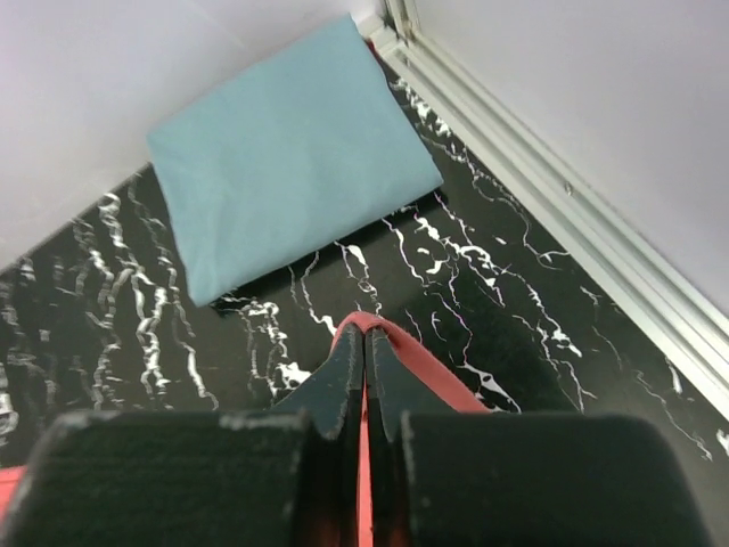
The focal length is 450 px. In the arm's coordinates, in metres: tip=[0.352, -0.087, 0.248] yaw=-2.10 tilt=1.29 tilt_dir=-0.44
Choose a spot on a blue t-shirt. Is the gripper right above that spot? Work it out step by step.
Blue t-shirt: pixel (285, 160)
Spot straight below the gripper: (453, 414)
Offset right in the image ≈ -0.138 m
Offset up in the image ≈ 0.240 m
Image right, in the arm's axes = (cos(yaw), sin(yaw)) = (cos(-2.10), sin(-2.10)) = (-0.505, -0.863)
Image up, in the arm's axes = (-sin(yaw), cos(yaw)) = (0.863, -0.505)
Move = offset right × image right + offset up × image up = -0.138 × (-0.505, -0.863) + 0.240 × (0.863, -0.505) = (0.277, -0.002) m
Target = tip + move = (0.352, -0.087) + (0.277, -0.002) = (0.629, -0.089) m
Length of the move = √(0.277² + (-0.002)²) = 0.277 m
Lined up (within 0.02 m)? 0.277 ≥ 0.02, so no
